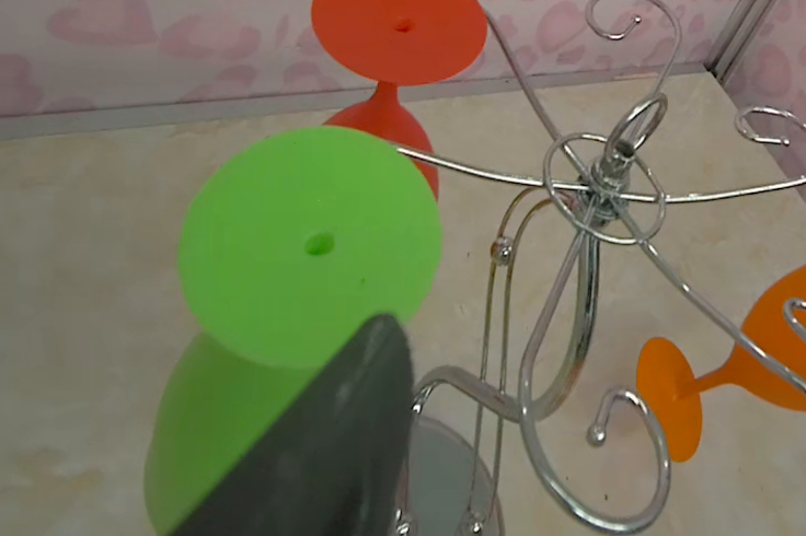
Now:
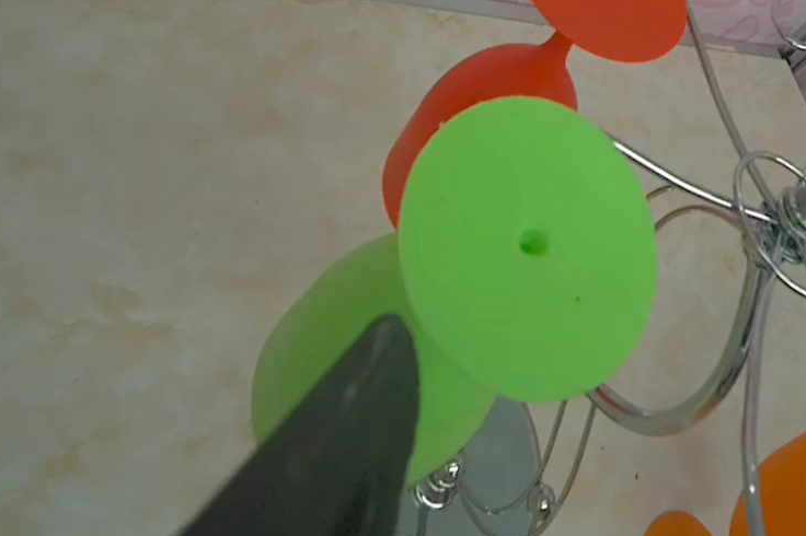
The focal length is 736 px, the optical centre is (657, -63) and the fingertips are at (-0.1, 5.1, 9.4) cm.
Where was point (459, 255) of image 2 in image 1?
[245, 274]
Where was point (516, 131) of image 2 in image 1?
[292, 156]
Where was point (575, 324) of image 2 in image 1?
[362, 301]
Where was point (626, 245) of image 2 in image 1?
[407, 225]
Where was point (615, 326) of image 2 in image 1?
[400, 293]
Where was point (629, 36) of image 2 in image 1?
[433, 62]
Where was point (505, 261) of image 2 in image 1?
[292, 267]
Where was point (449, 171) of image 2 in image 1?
[228, 204]
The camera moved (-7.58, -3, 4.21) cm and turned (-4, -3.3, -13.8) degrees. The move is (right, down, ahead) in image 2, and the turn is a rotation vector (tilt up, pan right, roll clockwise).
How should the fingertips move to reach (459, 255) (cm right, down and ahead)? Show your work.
Same point in image 1: (245, 274)
Lens distortion: small
With the camera's turn undone = (245, 274) rotated by (4, 3.3, 13.8) degrees = (250, 109)
Shift in x = 250 − 459 = -209 px
Pixels from centre = 250 − 657 = -407 px
Depth = (focal length × move right − pixels from centre × move ahead) ÷ shift = (736 × (-7.58) − (-407) × 4.21) ÷ (-209) = (-5578.88 − (-1713.47)) ÷ (-209) = -3865.41 ÷ (-209) = 18.5 cm
Right of the camera ≈ -5.0 cm
Down from the camera ≈ 7.5 cm
From the fingertips = (right, down, depth) − fingertips = (-5.0, 7.5, 18.5) − (-0.1, 5.1, 9.4) = (-4.9, 2.4, 9.1) cm
If I closed now, would that point be between the fingertips? no
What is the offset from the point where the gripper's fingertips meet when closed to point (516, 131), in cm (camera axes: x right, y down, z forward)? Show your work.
Same point in image 1: (292, 156)
Lens distortion: small
With the camera's turn undone = (292, 156) rotated by (4, 3.3, 13.8) degrees = (314, 13)
Shift in x = 314 − 516 = -202 px
Pixels from centre = 314 − 657 = -343 px
Depth = (focal length × move right − pixels from centre × move ahead) ÷ shift = (736 × (-7.58) − (-343) × 4.21) ÷ (-202) = (-5578.88 − (-1444.03)) ÷ (-202) = -4134.85 ÷ (-202) = 20.5 cm
Right of the camera ≈ -3.9 cm
Down from the camera ≈ 5.1 cm
From the fingertips = (right, down, depth) − fingertips = (-3.9, 5.1, 20.5) − (-0.1, 5.1, 9.4) = (-3.8, 0.0, 11.1) cm
If I closed now, would that point be between the fingertips? no
